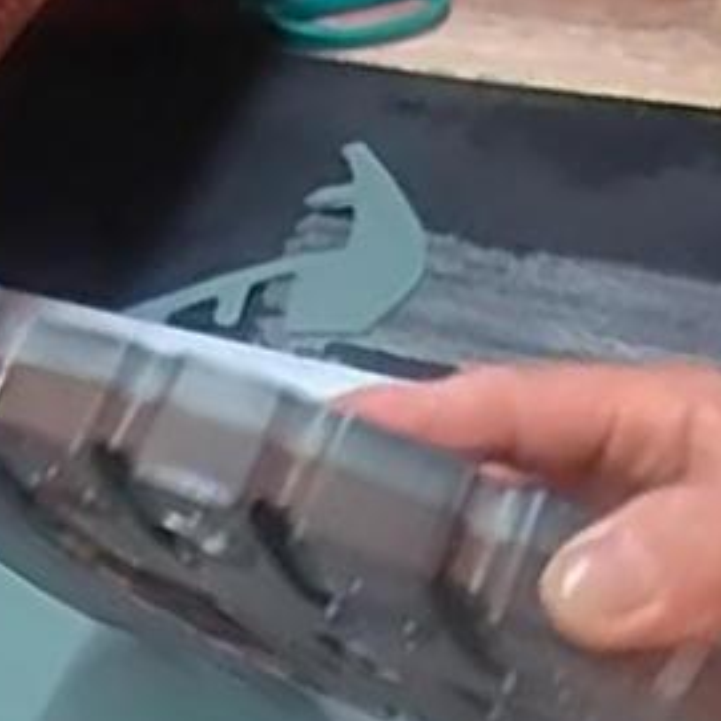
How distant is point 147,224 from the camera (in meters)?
0.59

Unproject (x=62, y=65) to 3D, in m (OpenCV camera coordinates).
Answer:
(-0.109, -0.108, 0.632)

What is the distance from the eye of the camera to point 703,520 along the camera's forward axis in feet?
0.92

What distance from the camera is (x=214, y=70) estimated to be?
0.66 m

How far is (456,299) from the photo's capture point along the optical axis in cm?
56.6

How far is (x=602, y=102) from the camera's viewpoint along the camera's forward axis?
642 mm

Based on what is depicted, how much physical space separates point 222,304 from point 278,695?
19.7cm

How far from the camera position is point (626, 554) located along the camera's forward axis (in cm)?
27.5

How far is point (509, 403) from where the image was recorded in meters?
0.32

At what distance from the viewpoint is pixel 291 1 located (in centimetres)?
69.5

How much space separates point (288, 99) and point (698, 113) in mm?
147

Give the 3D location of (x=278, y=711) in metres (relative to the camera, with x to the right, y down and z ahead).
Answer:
(-0.018, 0.076, 0.395)

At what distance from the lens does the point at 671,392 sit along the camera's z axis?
324 mm

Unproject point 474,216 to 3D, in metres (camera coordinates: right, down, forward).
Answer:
(0.038, -0.048, 0.590)

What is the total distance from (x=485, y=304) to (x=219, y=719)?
0.21 metres
